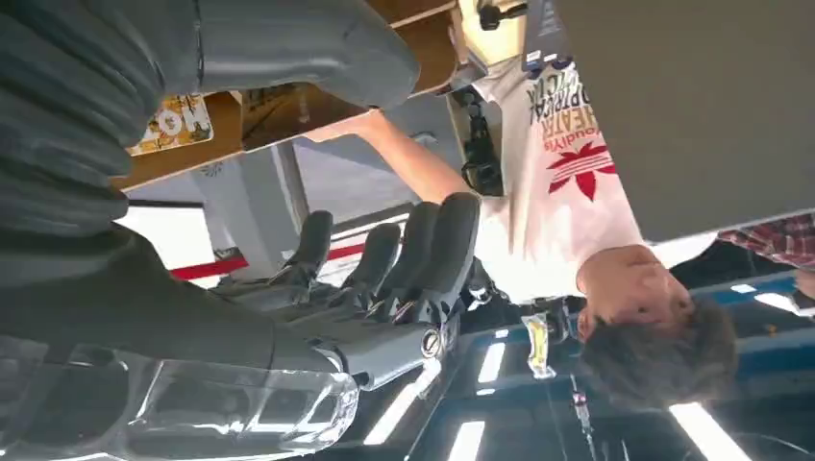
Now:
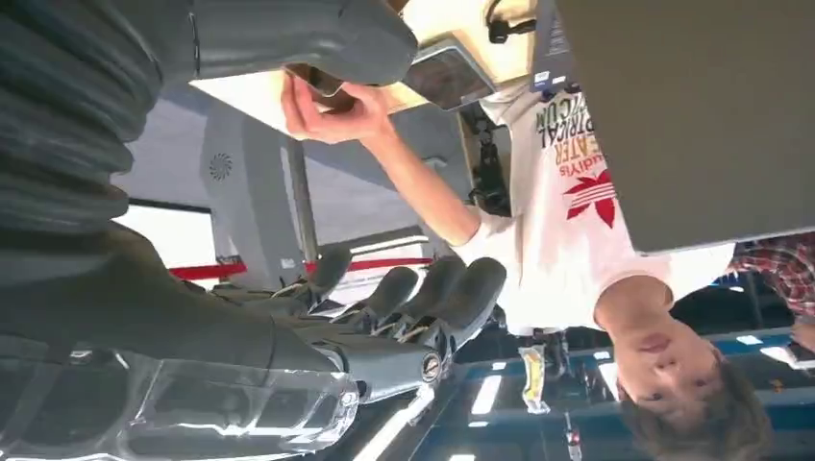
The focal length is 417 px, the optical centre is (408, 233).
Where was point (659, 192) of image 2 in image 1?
[665, 183]
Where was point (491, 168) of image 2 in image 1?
[482, 141]
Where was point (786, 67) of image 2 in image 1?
[782, 49]
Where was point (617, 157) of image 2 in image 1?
[621, 149]
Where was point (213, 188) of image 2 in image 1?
[207, 186]
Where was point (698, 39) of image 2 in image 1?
[694, 24]
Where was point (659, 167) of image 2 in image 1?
[663, 158]
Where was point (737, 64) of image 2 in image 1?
[734, 49]
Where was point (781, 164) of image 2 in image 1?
[781, 149]
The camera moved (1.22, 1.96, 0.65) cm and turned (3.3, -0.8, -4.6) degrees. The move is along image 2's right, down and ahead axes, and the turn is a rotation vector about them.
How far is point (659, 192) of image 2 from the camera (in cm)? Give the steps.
Same point in image 1: (665, 183)
Lens distortion: small
Corrected for the turn = (665, 183) rotated by (-3.3, 0.8, 4.6) degrees = (674, 228)
Shift in y = 228 - 192 = 36 px
Pixels from centre = 228 - 233 = -5 px
Depth = (focal length * move down - pixels from centre * move ahead) / shift = (417 * 1.96 - (-5) * 0.65) / 36 = (817.32 - (-3.25)) / 36 = 820.57 / 36 = 22.8 cm
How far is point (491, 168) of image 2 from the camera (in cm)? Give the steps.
Same point in image 1: (482, 141)
Lens distortion: small
Corrected for the turn = (482, 141) rotated by (-3.3, 0.8, 4.6) degrees = (493, 172)
Shift in y = 172 - 168 = 4 px, too small to triangulate
Depth by eye ≈ 206.2 cm
